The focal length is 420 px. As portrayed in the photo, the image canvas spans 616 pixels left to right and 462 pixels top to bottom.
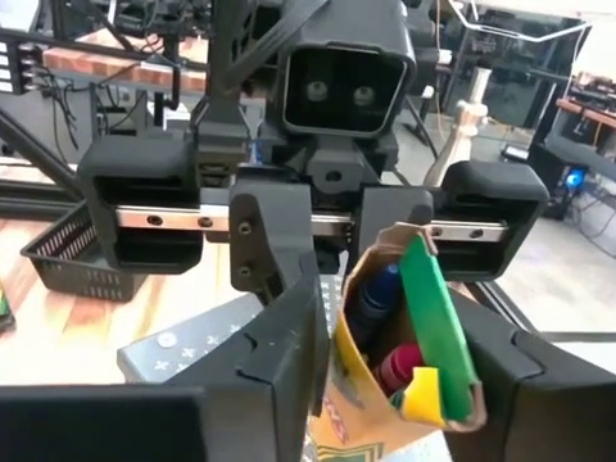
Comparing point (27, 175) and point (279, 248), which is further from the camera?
point (27, 175)

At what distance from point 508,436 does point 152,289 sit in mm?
464

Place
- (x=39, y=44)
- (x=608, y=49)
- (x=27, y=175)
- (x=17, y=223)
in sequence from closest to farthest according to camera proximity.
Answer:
(x=17, y=223), (x=27, y=175), (x=39, y=44), (x=608, y=49)

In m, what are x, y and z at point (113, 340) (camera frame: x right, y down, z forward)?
(-0.183, 0.104, 0.406)

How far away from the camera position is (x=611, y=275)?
2.495 m

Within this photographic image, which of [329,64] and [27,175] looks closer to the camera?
[329,64]

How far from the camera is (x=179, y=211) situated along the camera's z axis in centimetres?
17.3

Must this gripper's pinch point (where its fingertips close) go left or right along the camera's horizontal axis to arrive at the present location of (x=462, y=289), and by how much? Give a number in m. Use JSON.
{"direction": "right", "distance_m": 0.196}

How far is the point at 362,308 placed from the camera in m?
0.098

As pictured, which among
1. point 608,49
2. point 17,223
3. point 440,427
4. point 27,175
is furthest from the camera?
point 608,49

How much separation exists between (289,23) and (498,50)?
0.391m

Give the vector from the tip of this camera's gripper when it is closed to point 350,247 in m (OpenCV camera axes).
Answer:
(0.000, -0.011, 0.065)

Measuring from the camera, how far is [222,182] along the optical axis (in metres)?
0.558

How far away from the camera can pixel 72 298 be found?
0.449m

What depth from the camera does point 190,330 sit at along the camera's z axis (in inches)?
9.85

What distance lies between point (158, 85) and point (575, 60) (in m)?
3.401

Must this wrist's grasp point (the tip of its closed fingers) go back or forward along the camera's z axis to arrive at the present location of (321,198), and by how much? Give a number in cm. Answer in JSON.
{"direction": "forward", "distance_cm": 6.9}

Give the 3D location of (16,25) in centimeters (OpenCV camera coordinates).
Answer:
(-112.1, -79.3, 165.9)

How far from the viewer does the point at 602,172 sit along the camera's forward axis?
2890mm

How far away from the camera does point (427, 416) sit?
0.067 metres

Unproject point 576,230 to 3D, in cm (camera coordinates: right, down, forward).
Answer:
(204.7, -0.5, 302.8)

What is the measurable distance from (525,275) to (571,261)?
1.633ft

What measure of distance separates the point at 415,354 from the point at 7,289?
1.628 ft

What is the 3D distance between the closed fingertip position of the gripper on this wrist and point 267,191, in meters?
0.065

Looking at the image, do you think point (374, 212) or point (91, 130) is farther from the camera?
point (91, 130)

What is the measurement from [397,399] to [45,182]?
674 millimetres

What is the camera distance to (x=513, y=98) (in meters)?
4.753
